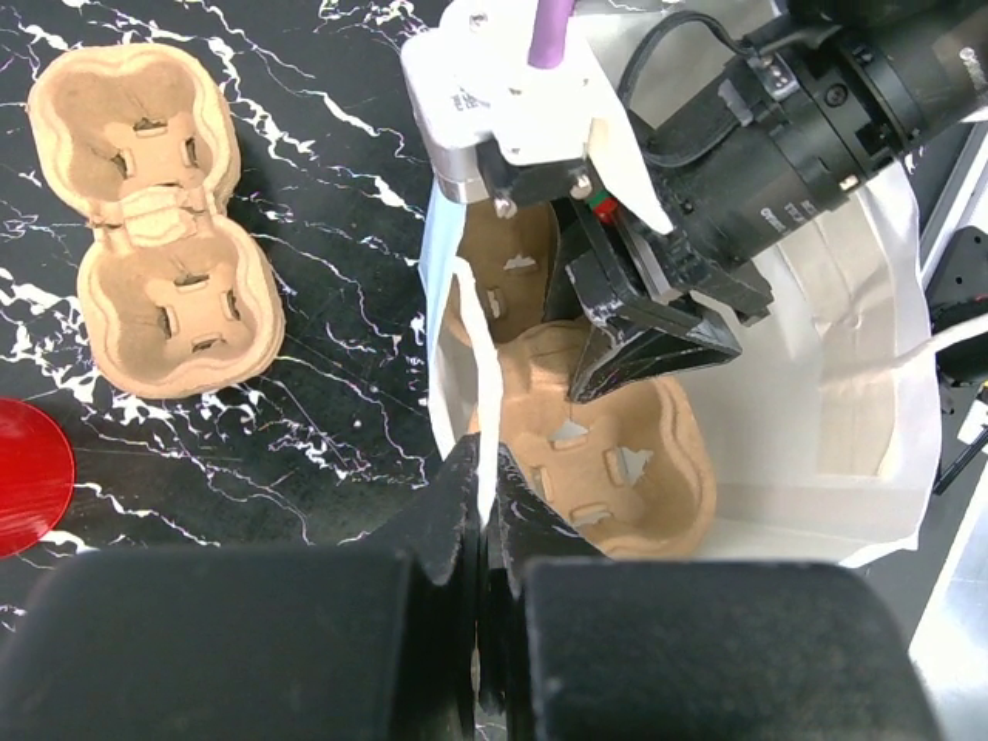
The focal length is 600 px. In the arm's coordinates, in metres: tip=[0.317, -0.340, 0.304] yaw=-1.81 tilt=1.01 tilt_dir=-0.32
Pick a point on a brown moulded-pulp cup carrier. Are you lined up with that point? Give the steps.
Brown moulded-pulp cup carrier: pixel (131, 124)
Going straight down, the gripper lands at: (488, 454)
Offset right in the image ≈ -0.209 m
Offset up in the image ≈ 0.216 m
Image right, in the arm's axes = (cos(yaw), sin(yaw)) = (cos(-1.81), sin(-1.81)) = (-0.237, -0.972)
Image up, in the arm's axes = (-sin(yaw), cos(yaw)) = (0.972, -0.237)
Move = offset right * image right + offset up * image up = -0.209 * (-0.237, -0.972) + 0.216 * (0.972, -0.237) = (0.259, 0.152) m
Goal = tip + move = (0.317, -0.340) + (0.259, 0.152) = (0.576, -0.188) m
Distance to move = sqrt(0.259^2 + 0.152^2) = 0.300 m
Lined up (within 0.02 m)? 0.300 >= 0.02, so no
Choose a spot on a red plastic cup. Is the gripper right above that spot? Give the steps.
Red plastic cup: pixel (36, 454)
Going straight down, the gripper lands at: (488, 454)
Offset right in the image ≈ -0.250 m
Offset up in the image ≈ -0.002 m
Image right, in the arm's axes = (cos(yaw), sin(yaw)) = (cos(-1.81), sin(-1.81)) = (-0.237, -0.972)
Image up, in the arm's axes = (-sin(yaw), cos(yaw)) = (0.972, -0.237)
Move = offset right * image right + offset up * image up = -0.250 * (-0.237, -0.972) + (-0.002) * (0.972, -0.237) = (0.057, 0.243) m
Goal = tip + move = (0.317, -0.340) + (0.057, 0.243) = (0.374, -0.097) m
Distance to move = sqrt(0.057^2 + 0.243^2) = 0.250 m
Lined up (within 0.02 m)? 0.250 >= 0.02, so no
